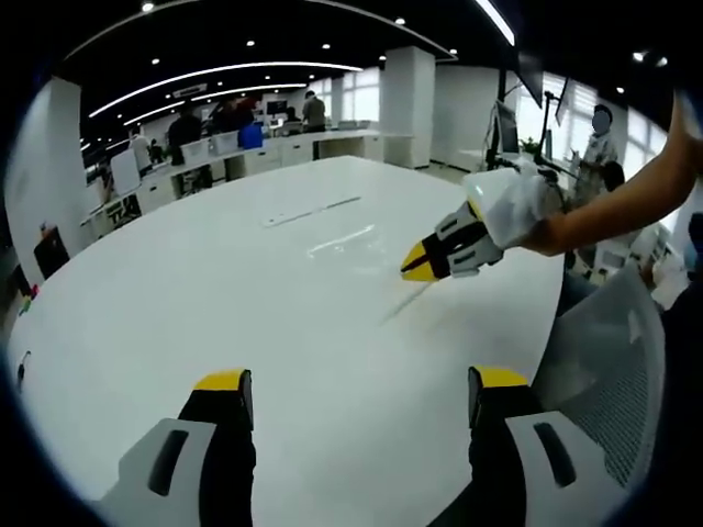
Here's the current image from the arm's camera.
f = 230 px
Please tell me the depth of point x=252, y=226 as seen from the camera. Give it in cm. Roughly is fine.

~53 cm

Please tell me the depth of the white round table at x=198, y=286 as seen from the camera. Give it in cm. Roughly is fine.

~35 cm

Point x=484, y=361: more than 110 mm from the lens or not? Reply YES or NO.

YES

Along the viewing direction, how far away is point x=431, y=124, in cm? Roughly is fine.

~422 cm

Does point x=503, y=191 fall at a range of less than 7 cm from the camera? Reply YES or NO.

NO

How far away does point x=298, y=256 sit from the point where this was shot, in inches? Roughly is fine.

~17 in

